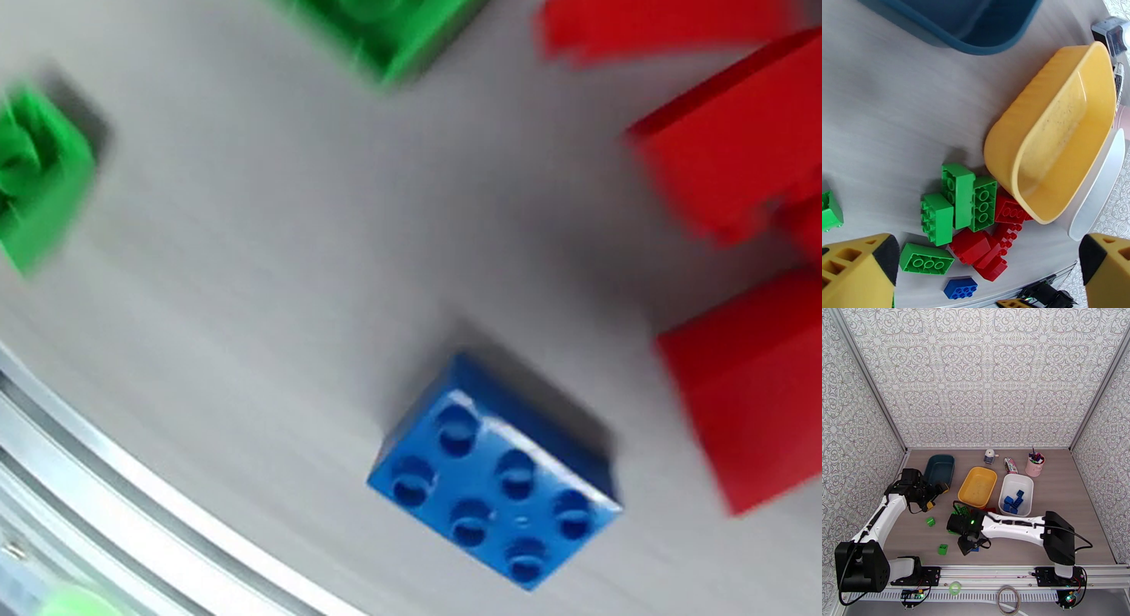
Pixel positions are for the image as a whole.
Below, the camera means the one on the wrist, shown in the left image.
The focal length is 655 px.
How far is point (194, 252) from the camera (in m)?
0.144
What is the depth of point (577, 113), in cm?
12.6
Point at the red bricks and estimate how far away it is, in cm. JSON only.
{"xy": [779, 185], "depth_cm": 9.8}
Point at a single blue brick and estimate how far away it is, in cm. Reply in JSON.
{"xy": [495, 475], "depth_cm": 13.2}
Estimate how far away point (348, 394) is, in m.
0.153
